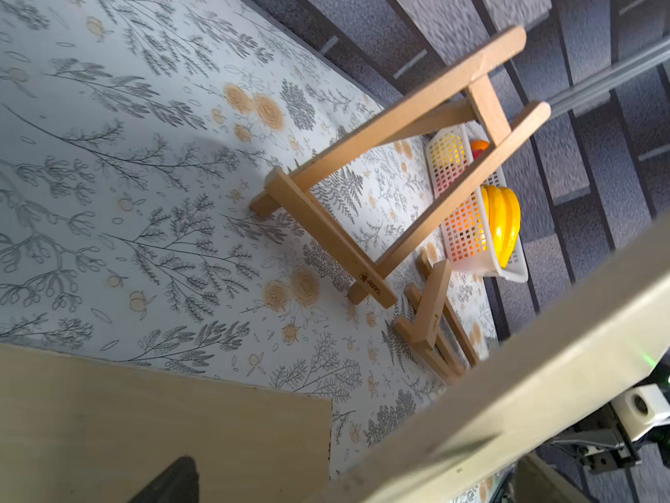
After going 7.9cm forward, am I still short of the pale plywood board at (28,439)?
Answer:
no
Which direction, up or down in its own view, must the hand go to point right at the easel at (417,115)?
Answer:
up
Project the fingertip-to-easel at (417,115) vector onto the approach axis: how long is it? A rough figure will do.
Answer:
27cm
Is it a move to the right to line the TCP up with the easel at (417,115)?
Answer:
yes
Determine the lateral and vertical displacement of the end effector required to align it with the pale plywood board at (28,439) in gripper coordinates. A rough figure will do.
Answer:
left: 17cm, then down: 6cm
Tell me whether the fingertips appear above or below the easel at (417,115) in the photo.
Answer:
below
